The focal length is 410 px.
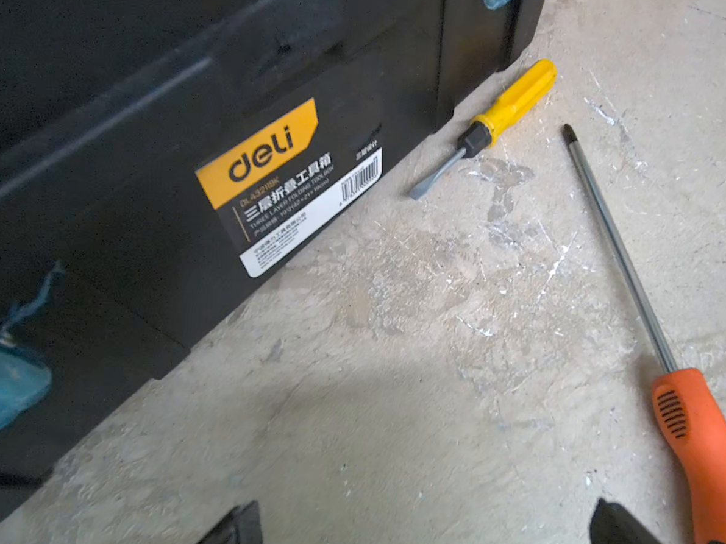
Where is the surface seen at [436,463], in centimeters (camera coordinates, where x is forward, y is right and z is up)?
(16.8, 3.2, -7.7)

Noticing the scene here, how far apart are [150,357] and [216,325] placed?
0.100 ft

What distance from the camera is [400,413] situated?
0.588 feet

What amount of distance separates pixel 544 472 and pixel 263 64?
0.572ft

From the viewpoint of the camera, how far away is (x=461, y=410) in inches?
6.91

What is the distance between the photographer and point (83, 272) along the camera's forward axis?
134mm

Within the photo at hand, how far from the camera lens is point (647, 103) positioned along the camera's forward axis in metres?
0.242

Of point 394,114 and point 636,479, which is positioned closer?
point 636,479

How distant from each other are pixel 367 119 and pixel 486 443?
14.4 cm

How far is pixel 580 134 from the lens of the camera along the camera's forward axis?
237mm

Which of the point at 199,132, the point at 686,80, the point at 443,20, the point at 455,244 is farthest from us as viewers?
the point at 686,80

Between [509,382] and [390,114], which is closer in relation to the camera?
[509,382]

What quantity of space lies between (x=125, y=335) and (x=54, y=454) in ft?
0.201

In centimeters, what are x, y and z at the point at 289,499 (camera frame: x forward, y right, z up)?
(17.1, -2.9, -8.8)

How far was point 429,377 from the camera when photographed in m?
0.184

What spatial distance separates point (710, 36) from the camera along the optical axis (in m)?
0.264

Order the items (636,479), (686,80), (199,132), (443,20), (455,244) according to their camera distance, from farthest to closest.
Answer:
(686,80) → (455,244) → (443,20) → (636,479) → (199,132)

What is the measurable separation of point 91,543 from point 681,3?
0.461 meters

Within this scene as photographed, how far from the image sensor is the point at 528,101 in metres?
0.239

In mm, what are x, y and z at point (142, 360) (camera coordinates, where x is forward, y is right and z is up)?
(177, -84, -33)

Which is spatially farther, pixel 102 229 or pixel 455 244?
pixel 455 244

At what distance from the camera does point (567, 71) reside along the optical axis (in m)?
0.262

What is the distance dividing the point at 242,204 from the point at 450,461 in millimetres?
128
